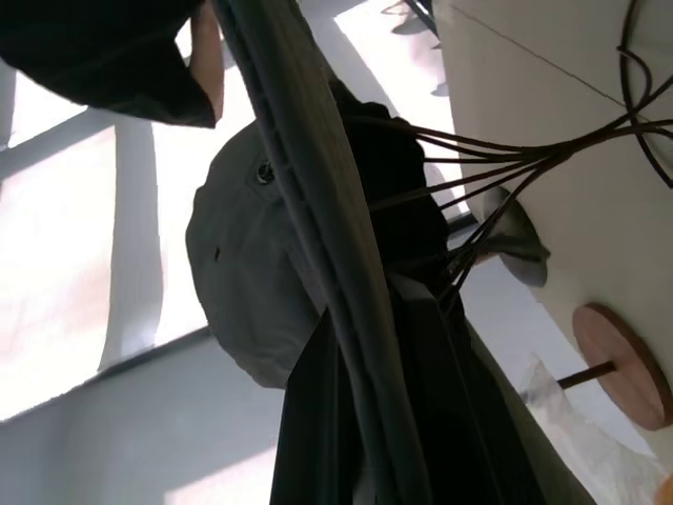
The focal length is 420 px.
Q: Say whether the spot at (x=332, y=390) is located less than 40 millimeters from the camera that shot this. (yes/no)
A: No.
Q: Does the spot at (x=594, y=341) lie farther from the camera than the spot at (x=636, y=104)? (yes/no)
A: Yes.
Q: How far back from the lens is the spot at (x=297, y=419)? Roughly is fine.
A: 64 millimeters.
